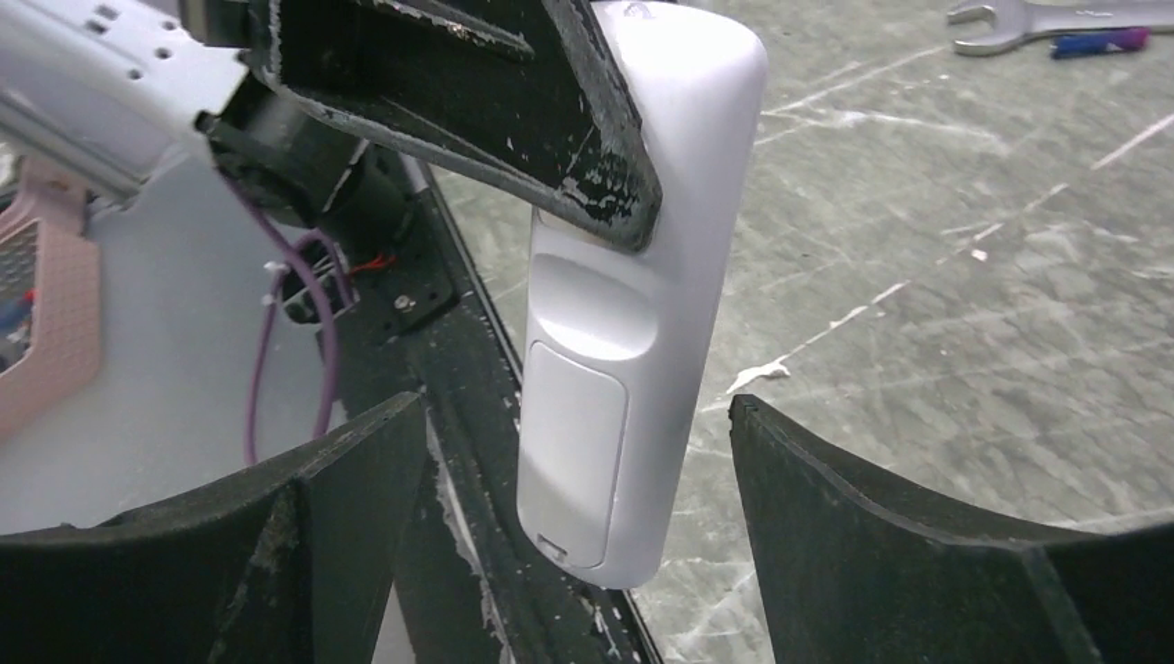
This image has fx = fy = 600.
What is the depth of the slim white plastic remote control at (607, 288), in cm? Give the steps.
Physical span: about 4.1 cm
Opposite edges: (530, 272), (716, 312)
Span in pixels = sqrt((716 - 530)^2 + (312 - 272)^2) = 190 px
Distance from the camera = focal length * physical span / span in pixels = 600 * 4.1 / 190 = 12.9 cm
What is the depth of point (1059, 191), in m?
0.323
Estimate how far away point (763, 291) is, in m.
0.356
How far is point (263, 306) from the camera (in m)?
0.485
